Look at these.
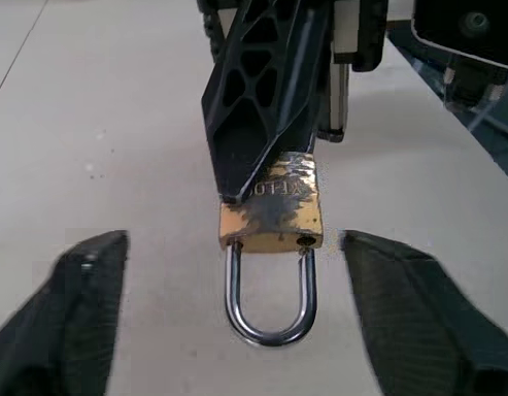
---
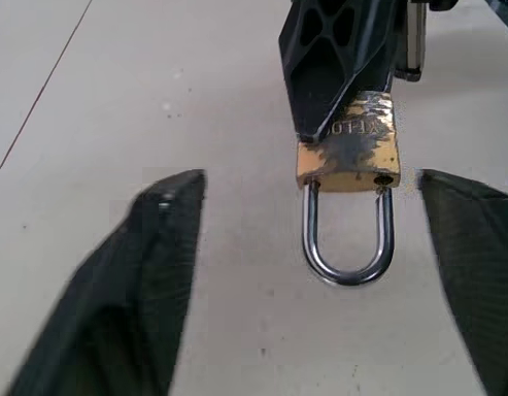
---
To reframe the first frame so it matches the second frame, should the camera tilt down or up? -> down
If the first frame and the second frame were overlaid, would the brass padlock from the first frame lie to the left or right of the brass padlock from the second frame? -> left
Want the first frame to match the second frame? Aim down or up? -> down
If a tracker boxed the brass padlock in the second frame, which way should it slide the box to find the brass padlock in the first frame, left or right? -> left
